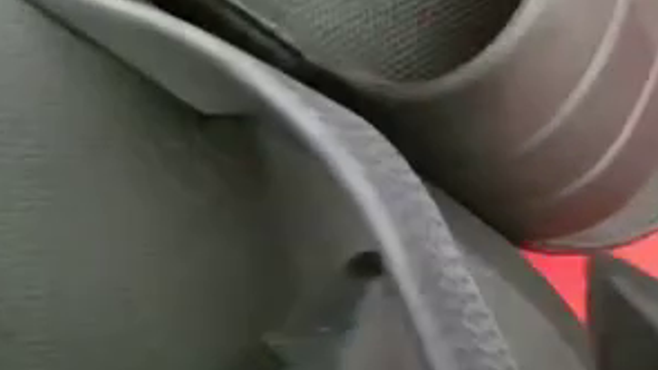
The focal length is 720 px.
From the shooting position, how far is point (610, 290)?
0.089 meters

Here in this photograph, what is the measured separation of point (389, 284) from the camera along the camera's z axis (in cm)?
9.9

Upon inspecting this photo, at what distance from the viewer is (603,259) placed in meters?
0.100

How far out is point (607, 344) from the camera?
9.2 centimetres
